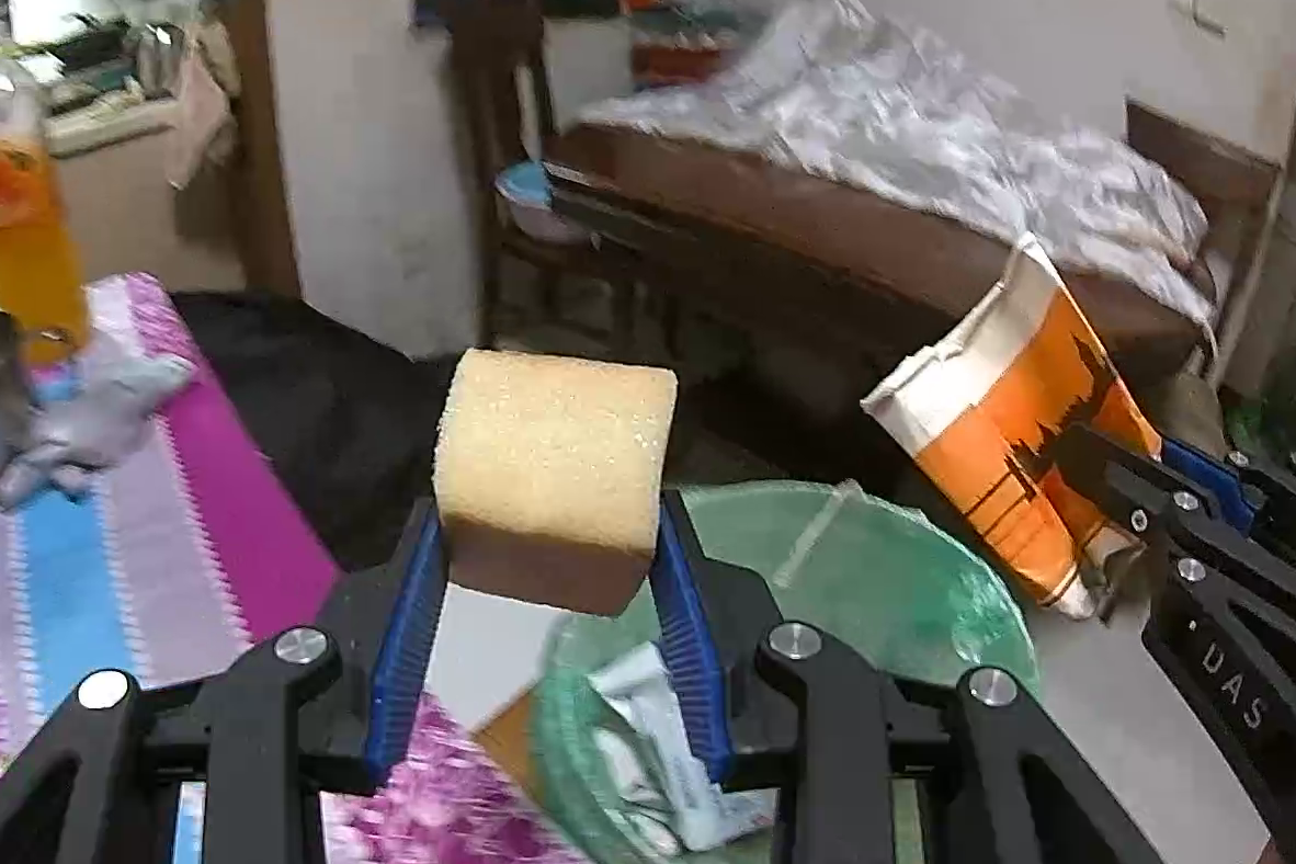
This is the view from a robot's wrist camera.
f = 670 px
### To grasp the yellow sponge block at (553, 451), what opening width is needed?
3.9 centimetres

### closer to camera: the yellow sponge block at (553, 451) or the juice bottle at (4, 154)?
the yellow sponge block

